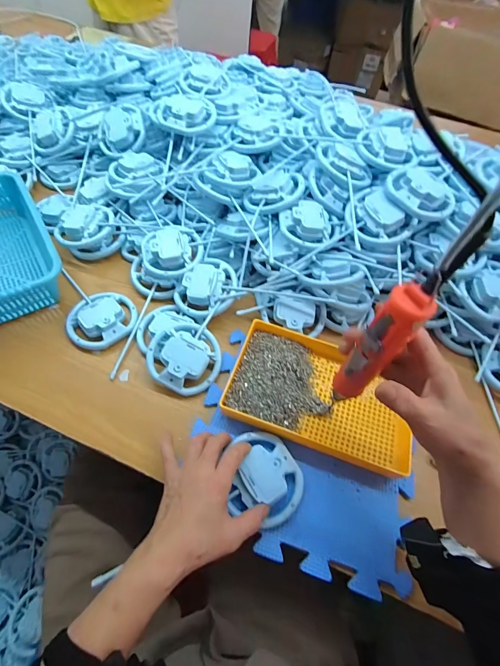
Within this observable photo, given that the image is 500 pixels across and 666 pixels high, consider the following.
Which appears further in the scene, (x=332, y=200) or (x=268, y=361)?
(x=332, y=200)

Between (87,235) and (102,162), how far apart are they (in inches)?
8.71

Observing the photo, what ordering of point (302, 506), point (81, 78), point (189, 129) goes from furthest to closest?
point (81, 78) → point (189, 129) → point (302, 506)

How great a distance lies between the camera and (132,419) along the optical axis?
460 mm

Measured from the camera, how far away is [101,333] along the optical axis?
501 millimetres

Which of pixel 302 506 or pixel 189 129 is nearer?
pixel 302 506

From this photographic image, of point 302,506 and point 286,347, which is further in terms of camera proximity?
point 286,347

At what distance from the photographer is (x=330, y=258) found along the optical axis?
1.720 ft

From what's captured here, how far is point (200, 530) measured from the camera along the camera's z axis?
13.01 inches

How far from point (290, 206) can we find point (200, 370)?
0.977ft

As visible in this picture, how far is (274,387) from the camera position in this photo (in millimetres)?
456

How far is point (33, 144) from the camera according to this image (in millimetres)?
687

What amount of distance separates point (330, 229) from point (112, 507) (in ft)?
1.76

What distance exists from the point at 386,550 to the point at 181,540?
9.59 inches

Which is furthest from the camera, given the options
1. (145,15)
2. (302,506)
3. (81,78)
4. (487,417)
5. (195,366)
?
(145,15)

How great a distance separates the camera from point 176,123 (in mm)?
584

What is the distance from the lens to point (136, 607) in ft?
0.95

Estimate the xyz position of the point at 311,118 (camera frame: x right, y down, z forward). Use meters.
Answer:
(0.113, -0.395, 0.607)

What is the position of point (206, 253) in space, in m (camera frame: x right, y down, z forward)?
(-0.077, -0.139, 0.579)

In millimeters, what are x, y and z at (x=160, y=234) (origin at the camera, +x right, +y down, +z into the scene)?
(-148, -163, 543)

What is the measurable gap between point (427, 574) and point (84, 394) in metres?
0.45

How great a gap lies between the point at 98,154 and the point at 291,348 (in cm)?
57.9

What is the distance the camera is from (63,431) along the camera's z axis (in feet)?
1.44
